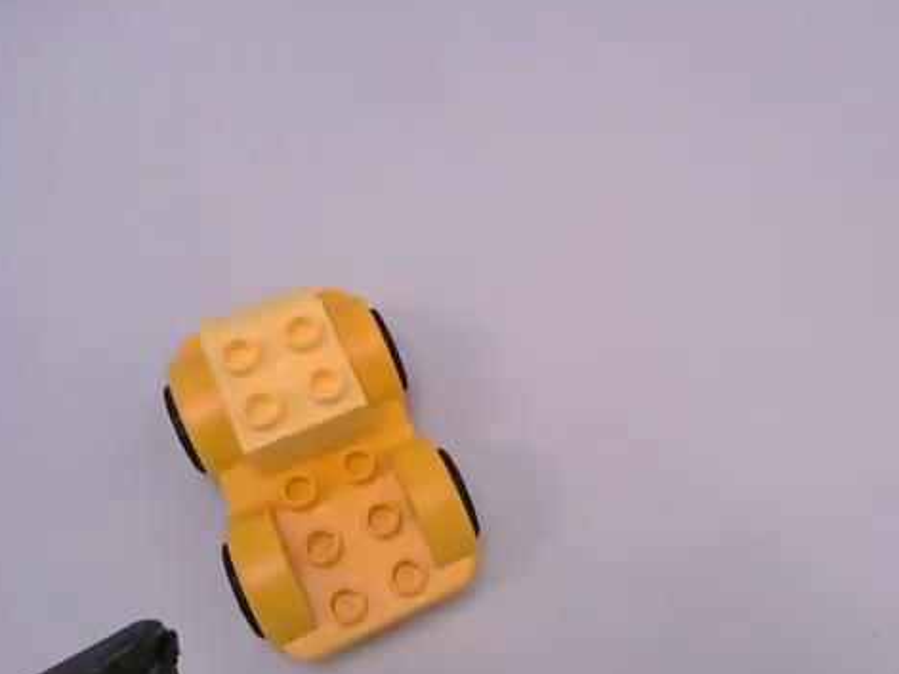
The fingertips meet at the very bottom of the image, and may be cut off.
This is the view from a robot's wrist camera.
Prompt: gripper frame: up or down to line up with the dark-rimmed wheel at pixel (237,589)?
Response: In the gripper's frame, pointing straight at the dark-rimmed wheel at pixel (237,589) requires the gripper to move down.

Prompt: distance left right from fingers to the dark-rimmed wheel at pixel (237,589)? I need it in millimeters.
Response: For the dark-rimmed wheel at pixel (237,589): 72 mm left.

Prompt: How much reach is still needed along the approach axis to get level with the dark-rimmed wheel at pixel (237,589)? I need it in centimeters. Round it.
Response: Around 7 cm to go.

